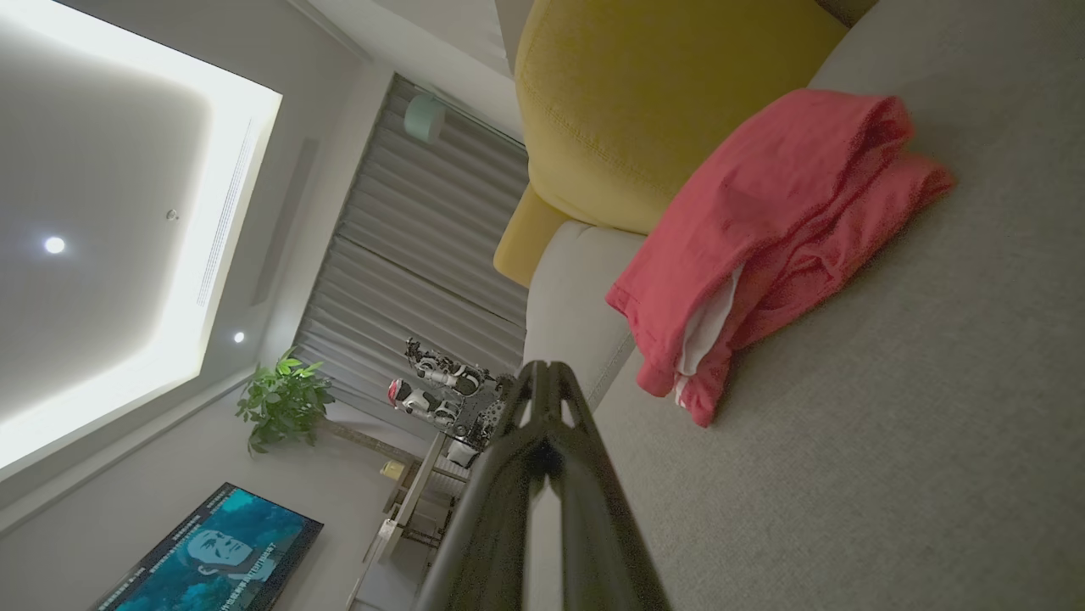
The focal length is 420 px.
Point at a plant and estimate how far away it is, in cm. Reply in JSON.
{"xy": [284, 400], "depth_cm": 321.6}
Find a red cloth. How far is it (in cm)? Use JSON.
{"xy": [808, 187], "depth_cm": 22.3}
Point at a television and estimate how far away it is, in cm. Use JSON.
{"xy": [220, 565], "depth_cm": 225.1}
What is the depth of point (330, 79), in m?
3.025
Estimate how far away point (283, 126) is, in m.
2.830
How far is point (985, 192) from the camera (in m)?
0.172
